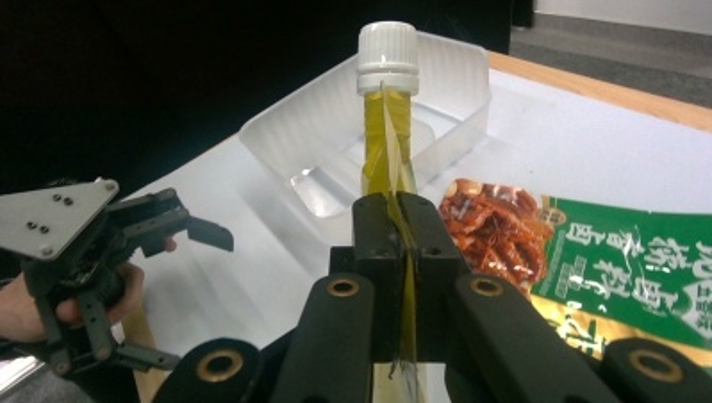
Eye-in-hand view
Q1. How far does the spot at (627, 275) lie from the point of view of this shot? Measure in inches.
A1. 10.7

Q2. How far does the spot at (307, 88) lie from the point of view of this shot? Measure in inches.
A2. 16.4

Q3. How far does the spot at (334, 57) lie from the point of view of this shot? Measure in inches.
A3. 59.4

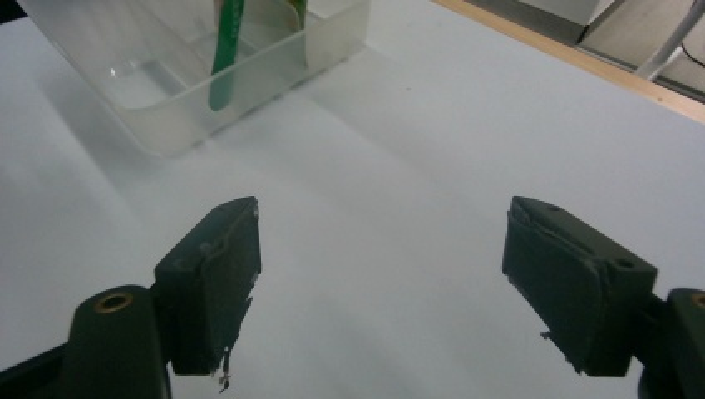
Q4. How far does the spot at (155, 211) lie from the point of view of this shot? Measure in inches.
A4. 9.2

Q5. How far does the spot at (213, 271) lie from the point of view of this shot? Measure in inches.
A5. 2.7

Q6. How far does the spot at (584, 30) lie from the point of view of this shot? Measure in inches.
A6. 55.6

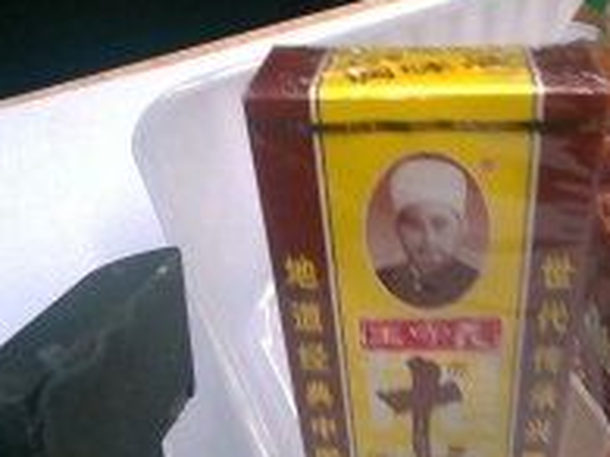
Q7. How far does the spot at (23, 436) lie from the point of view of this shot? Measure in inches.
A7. 2.5

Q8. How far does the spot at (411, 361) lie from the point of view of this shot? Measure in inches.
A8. 5.4

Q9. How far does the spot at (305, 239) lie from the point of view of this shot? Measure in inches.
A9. 4.9

